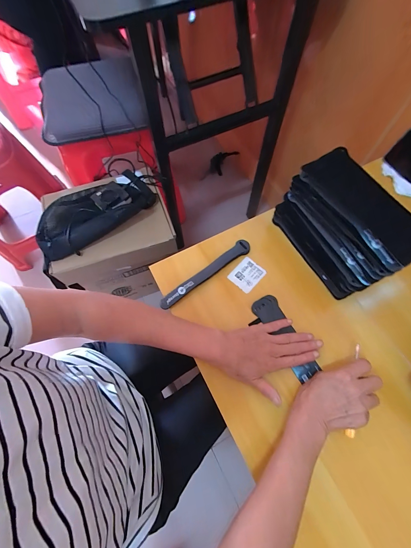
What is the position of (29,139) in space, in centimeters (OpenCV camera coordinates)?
(-102.0, -77.6, 140.7)

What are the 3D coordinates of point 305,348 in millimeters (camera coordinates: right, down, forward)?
(158, 118, 385)

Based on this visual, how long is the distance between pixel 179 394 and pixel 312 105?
91.9cm

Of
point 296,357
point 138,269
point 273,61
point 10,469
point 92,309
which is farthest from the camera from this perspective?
point 273,61

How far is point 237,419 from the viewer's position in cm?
36.3

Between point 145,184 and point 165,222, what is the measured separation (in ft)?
0.497

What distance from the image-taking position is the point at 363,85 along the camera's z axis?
0.713m

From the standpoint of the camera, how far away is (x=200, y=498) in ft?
2.408

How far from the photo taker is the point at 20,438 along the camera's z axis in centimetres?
19.7

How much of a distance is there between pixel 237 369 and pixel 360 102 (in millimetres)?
887

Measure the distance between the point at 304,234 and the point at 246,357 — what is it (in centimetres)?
24.8

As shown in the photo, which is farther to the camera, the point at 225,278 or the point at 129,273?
the point at 129,273

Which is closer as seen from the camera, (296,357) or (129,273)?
(296,357)

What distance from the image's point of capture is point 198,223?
1.293m

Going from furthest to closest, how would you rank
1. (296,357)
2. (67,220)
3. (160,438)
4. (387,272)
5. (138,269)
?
(138,269) → (67,220) → (160,438) → (296,357) → (387,272)

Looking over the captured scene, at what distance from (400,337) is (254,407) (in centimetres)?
27.9

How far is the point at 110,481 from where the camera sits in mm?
263

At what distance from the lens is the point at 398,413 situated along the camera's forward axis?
0.369 m

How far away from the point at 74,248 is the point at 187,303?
370mm

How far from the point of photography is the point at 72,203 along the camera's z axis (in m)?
0.644

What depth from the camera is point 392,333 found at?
16.59 inches

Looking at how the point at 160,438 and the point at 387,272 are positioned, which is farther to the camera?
the point at 160,438

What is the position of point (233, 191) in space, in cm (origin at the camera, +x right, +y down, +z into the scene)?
(14.1, -41.3, 122.4)
